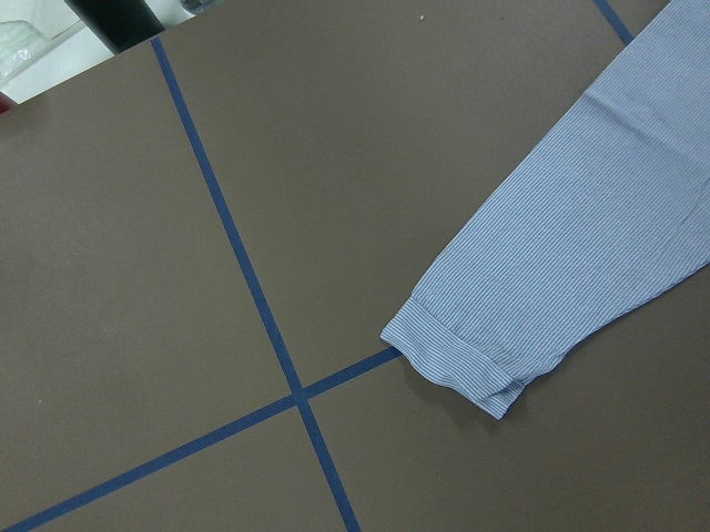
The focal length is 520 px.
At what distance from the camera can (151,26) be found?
0.61 metres

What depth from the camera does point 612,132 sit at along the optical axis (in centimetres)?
45.0

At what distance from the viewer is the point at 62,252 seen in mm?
492

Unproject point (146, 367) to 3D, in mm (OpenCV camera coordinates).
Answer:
(-184, 87, 456)

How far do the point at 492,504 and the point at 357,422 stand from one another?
120 millimetres

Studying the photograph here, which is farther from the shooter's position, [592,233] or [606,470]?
[592,233]

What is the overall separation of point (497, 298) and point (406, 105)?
0.649 ft

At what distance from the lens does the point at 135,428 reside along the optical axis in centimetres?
44.5

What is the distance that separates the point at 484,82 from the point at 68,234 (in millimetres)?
419

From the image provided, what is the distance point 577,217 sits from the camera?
43.6 cm

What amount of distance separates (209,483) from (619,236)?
1.305 ft

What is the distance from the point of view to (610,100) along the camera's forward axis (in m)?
0.46

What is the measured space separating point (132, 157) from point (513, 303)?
38.3 cm

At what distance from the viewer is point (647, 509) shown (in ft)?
1.25

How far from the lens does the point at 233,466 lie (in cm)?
42.7

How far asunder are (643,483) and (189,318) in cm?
39.1

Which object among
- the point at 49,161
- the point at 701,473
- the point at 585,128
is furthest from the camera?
the point at 49,161

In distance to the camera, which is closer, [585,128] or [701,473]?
[701,473]

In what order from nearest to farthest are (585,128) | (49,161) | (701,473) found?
(701,473) → (585,128) → (49,161)

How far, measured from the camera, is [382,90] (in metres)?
0.49

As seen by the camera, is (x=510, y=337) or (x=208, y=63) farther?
(x=208, y=63)

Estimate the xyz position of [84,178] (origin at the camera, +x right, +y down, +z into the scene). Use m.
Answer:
(-0.266, -0.089, 0.507)

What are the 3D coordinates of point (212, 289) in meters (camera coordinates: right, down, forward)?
(-0.129, 0.019, 0.464)
